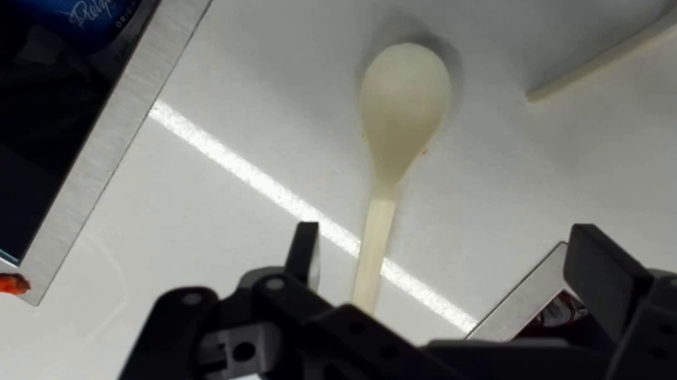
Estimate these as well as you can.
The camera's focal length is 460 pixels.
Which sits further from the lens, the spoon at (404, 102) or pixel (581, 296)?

spoon at (404, 102)

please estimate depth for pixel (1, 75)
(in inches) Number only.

17.7

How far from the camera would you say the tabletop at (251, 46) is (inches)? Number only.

7.5

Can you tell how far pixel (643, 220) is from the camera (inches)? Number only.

7.7

